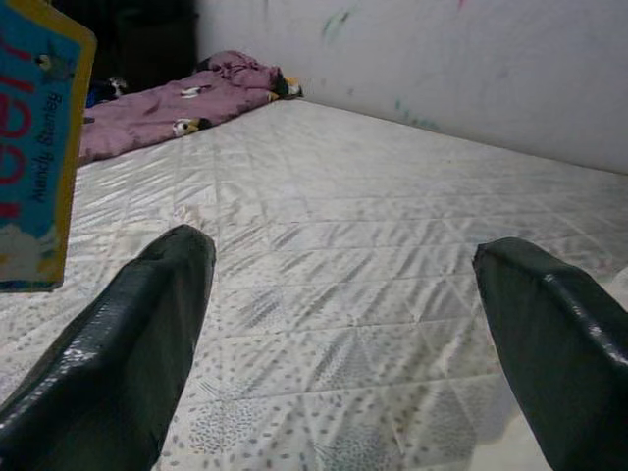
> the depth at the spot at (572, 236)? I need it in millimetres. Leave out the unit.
815
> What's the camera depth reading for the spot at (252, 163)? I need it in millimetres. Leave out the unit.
1050
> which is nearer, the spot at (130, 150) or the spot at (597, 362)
spot at (597, 362)
